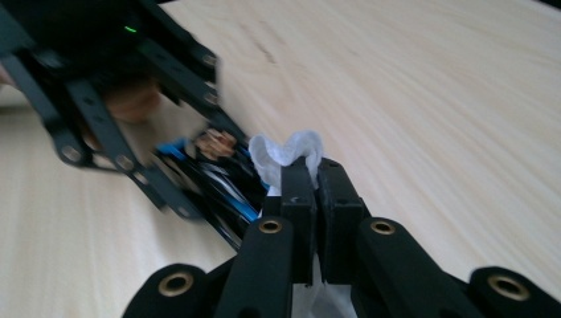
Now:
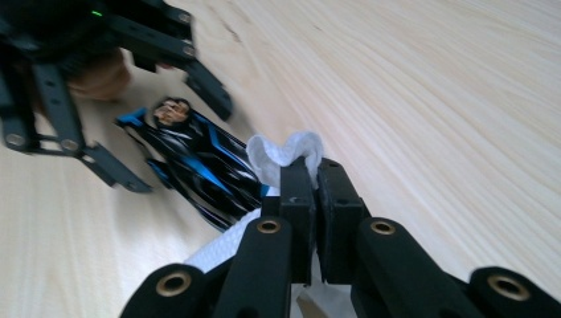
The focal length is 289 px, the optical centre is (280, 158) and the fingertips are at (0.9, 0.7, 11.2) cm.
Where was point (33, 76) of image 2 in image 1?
[68, 93]
